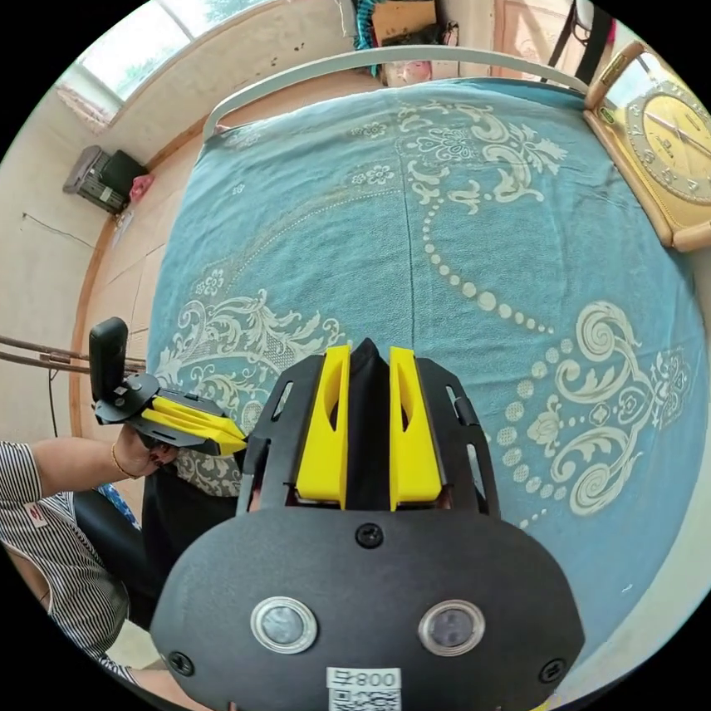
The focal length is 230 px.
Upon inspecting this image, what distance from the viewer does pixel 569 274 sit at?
0.19 meters

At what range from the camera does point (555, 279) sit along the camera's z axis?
0.19m

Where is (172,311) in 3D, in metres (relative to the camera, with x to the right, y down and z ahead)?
(-0.306, -0.074, 0.318)

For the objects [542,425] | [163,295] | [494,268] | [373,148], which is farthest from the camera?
[163,295]

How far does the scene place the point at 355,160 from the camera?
0.27 m

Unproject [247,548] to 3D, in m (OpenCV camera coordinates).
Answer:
(-0.026, 0.045, 0.040)

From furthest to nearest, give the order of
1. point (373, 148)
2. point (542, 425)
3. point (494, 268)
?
1. point (373, 148)
2. point (494, 268)
3. point (542, 425)

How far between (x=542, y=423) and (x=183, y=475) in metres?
0.49

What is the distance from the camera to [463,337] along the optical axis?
0.21 metres

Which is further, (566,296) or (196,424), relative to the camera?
(196,424)

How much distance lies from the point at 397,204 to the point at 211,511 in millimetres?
465

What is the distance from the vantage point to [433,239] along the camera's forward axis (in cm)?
23.3

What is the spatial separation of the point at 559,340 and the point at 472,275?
11.8 centimetres

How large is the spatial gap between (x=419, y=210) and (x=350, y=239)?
9.0cm

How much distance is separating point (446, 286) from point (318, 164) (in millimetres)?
275

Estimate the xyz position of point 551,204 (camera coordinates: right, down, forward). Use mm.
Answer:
(249, -197, 197)

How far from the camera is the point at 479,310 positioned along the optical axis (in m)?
0.21

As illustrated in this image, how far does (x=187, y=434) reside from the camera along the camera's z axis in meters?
0.22

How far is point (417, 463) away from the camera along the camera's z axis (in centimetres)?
6.5

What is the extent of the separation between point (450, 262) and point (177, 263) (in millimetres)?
439

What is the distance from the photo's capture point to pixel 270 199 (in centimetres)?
29.5

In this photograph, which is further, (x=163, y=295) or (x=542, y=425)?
(x=163, y=295)

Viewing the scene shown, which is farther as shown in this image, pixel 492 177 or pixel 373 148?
pixel 373 148
